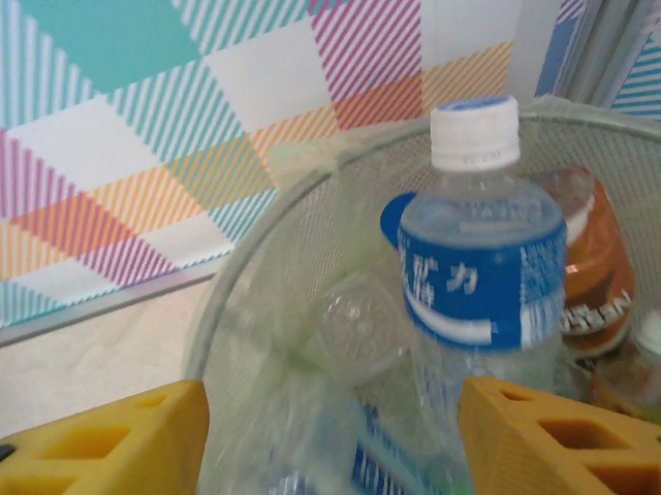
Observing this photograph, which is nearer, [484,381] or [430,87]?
[484,381]

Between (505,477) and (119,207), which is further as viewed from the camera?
(119,207)

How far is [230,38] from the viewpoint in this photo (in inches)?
11.99

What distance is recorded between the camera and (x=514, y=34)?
0.36 metres

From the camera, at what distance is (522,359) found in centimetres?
15.3

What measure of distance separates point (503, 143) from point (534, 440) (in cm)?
10.4

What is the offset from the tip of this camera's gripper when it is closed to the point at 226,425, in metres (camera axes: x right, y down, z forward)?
(-0.044, 0.041, 0.082)

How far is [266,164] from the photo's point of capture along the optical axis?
0.43 m

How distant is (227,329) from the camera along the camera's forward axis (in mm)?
182

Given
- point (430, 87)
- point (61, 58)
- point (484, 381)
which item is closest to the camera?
point (484, 381)

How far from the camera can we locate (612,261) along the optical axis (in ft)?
0.59

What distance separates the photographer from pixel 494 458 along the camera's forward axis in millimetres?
76

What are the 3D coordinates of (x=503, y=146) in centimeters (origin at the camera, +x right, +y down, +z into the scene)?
(6.1, -3.5, 13.8)

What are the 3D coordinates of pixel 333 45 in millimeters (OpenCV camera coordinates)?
(6, -167, 331)

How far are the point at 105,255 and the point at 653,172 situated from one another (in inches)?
20.63

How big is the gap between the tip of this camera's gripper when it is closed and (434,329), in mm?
78

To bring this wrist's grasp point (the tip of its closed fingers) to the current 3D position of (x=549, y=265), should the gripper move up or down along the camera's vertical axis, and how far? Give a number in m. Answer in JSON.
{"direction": "up", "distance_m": 0.029}

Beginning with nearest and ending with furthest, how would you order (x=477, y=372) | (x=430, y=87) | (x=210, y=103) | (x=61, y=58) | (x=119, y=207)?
(x=477, y=372) < (x=61, y=58) < (x=210, y=103) < (x=430, y=87) < (x=119, y=207)

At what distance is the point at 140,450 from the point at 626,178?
0.738 ft

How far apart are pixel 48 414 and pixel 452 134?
1.859ft

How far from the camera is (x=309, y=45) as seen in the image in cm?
32.6

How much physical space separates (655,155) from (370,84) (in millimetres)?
249

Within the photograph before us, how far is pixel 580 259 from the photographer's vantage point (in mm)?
176

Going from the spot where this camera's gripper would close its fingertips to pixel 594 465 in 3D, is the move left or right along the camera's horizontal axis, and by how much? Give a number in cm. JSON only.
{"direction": "right", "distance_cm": 3.6}

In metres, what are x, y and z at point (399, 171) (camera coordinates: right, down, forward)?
(0.039, -0.041, 0.215)

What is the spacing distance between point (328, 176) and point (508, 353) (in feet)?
0.37

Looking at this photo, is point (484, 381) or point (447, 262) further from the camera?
point (447, 262)
